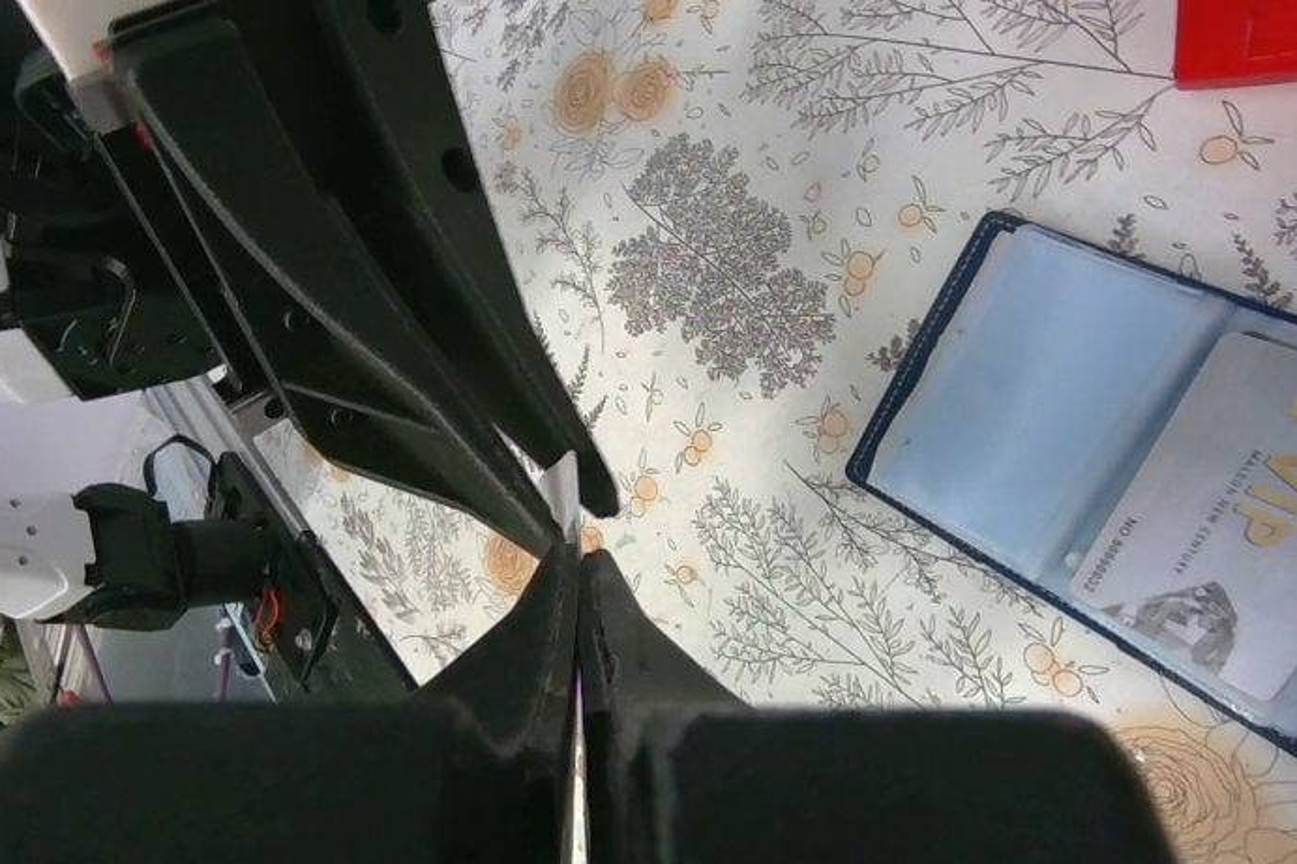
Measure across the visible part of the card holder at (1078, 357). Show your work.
Actual size ≈ 10.0 cm
Opposite edges: (1090, 627), (1283, 314)
Size in pixels = √((1283 - 1090)² + (627 - 314)²) = 368 px
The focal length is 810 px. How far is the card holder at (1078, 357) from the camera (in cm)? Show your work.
Depth = focal length · actual size / size in pixels = 810 · 10.0 / 368 = 22.0 cm
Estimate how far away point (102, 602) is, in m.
0.491
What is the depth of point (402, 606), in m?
0.496
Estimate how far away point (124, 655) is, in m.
0.796
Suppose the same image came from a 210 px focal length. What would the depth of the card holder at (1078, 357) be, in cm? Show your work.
Depth = focal length · actual size / size in pixels = 210 · 10.0 / 368 = 5.7 cm
